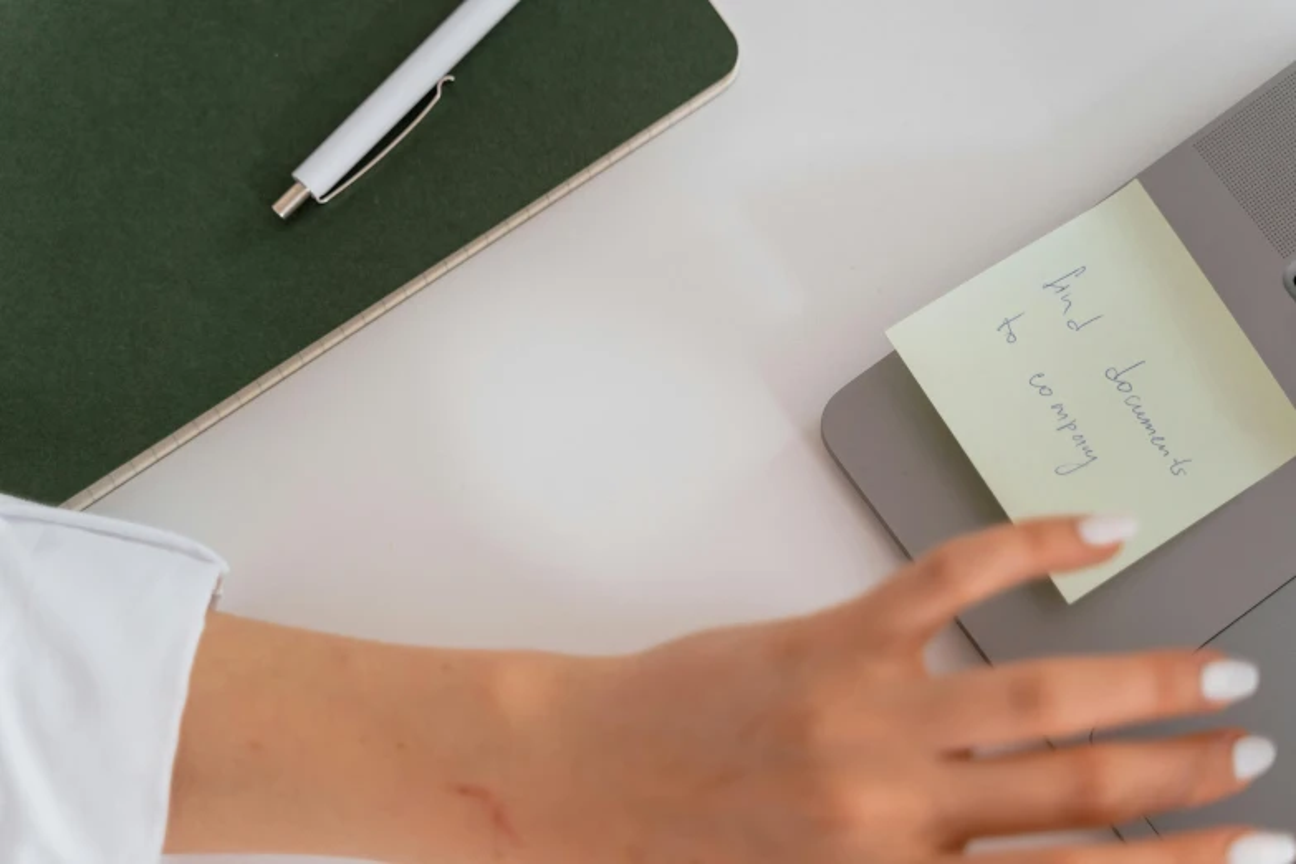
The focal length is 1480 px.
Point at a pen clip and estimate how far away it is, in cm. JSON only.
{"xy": [389, 146], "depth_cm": 34.4}
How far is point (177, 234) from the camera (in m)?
0.335
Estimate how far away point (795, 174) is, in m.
0.362
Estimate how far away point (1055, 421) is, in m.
0.333
